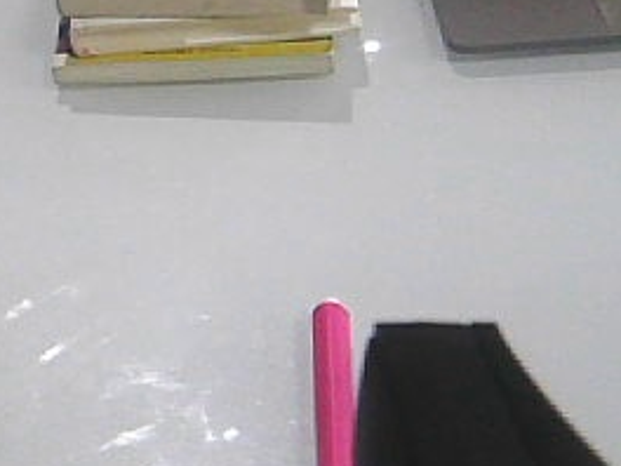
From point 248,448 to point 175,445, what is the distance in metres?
0.029

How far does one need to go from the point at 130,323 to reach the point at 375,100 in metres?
0.188

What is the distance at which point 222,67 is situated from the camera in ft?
2.015

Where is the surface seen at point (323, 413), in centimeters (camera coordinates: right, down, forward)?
(0.4, 6.8, 45.4)

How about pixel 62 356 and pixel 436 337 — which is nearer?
pixel 436 337

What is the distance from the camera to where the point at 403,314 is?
50.8 cm

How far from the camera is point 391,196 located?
559 millimetres

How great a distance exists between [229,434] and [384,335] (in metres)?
0.360

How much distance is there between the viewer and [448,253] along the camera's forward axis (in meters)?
0.533

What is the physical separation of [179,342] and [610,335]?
17.8 cm

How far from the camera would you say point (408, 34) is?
649 millimetres

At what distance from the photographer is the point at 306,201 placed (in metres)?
0.556

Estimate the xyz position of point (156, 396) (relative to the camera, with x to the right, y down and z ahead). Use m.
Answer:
(-0.063, 0.067, 0.477)

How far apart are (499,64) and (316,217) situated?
0.151 m

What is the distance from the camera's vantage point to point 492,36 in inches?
24.85

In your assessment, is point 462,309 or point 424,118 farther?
point 424,118

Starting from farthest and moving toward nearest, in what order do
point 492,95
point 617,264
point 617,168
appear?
point 492,95 > point 617,168 > point 617,264

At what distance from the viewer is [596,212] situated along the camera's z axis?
0.550m

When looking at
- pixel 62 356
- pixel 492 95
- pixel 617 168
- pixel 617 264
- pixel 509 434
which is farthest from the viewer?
pixel 492 95

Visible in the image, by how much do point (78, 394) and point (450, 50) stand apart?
0.288m

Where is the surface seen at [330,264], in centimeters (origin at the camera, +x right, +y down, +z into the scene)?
(0.9, 1.4, 52.9)

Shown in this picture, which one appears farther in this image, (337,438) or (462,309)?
(462,309)

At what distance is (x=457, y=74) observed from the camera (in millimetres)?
623
